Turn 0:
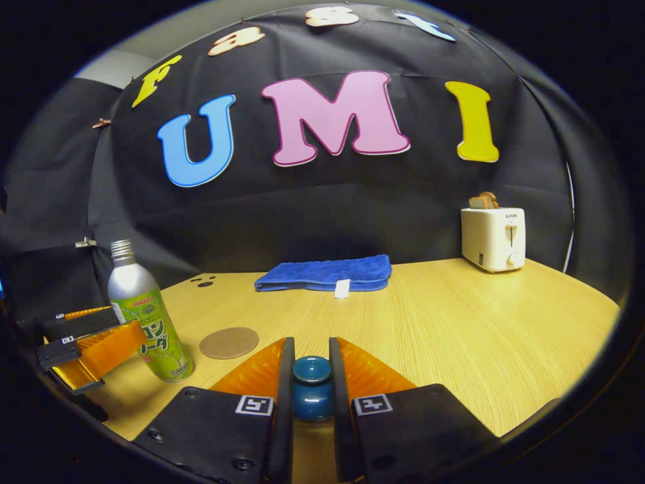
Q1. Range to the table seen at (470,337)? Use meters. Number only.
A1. 0.218

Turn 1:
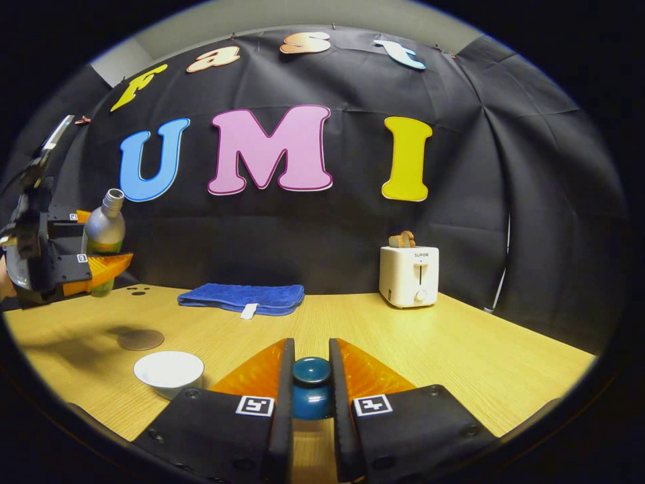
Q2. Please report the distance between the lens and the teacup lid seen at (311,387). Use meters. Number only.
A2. 0.090

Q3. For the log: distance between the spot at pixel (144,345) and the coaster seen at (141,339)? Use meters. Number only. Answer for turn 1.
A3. 0.035

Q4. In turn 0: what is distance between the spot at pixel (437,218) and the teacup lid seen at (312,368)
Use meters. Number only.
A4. 0.621

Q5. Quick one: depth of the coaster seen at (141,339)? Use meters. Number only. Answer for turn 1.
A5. 0.257

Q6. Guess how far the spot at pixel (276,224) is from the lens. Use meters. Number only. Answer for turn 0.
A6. 0.653

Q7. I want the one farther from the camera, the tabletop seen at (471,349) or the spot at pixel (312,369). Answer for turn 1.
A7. tabletop seen at (471,349)

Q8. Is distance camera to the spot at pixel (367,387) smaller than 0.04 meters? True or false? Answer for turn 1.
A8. False.

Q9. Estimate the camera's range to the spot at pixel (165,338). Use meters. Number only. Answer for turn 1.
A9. 0.292

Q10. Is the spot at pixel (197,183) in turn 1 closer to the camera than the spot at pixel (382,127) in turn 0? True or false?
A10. False.

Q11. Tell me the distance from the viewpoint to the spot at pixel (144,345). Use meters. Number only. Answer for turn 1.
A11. 0.238

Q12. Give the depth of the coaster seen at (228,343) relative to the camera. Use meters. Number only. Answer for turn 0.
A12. 0.282

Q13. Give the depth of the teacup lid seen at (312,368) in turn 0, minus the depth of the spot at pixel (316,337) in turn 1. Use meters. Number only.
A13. -0.266

